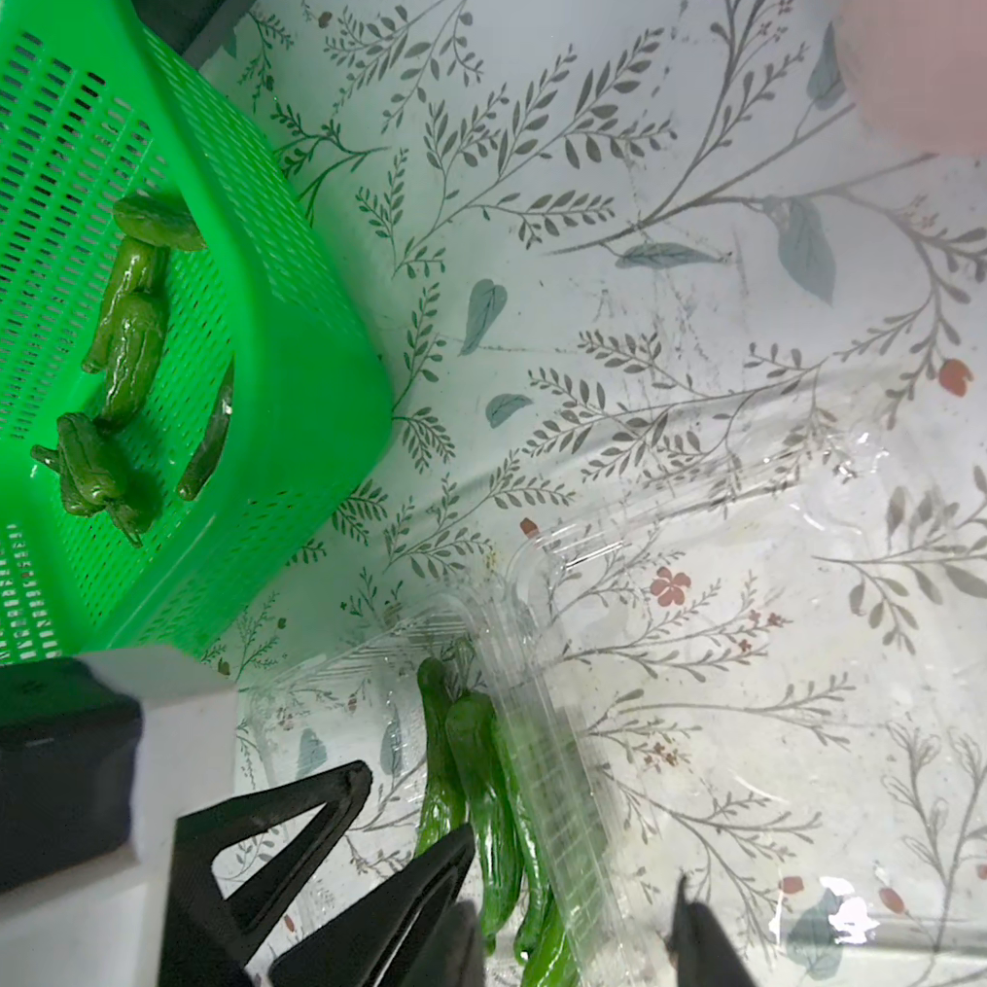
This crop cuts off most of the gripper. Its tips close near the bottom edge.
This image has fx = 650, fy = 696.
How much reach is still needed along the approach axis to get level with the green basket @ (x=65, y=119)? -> 31.7cm forward.
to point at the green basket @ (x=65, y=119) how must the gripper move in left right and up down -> 26.0cm left and 12.9cm up.
